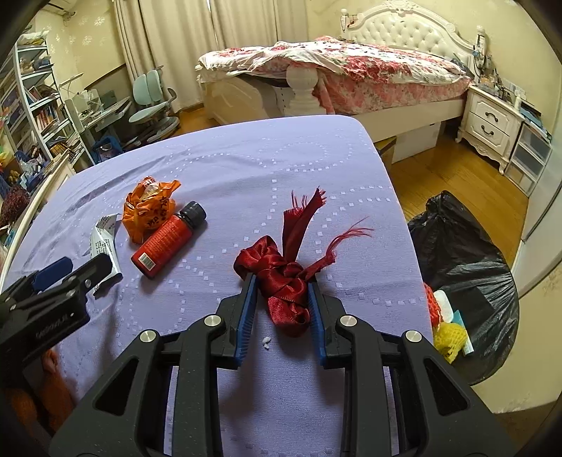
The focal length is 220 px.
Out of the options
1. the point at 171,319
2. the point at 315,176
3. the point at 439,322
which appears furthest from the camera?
the point at 439,322

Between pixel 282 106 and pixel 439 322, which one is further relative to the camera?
pixel 282 106

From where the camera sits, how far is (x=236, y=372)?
0.313 feet

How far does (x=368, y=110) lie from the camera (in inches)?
28.13

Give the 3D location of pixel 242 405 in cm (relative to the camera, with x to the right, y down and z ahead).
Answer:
(-2.0, 9.3, 8.2)

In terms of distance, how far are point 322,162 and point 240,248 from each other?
113 millimetres

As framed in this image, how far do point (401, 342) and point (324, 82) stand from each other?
66.5 cm

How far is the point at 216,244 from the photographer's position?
0.507 feet

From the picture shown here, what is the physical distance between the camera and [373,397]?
40 millimetres

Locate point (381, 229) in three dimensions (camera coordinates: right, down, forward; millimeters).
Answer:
(70, 2, 140)

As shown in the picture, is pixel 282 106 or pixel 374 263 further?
pixel 282 106

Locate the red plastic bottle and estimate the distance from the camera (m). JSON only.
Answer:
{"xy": [169, 239], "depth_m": 0.143}

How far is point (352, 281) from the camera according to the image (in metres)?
0.120

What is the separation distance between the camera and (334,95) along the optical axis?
0.577 metres

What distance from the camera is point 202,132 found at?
30.4 cm

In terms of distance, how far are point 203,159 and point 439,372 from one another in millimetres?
278

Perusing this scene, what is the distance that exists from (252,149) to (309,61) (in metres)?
0.407

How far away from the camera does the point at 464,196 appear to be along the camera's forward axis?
91.2 centimetres

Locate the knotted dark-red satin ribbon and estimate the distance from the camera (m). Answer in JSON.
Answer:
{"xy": [286, 281], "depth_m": 0.106}
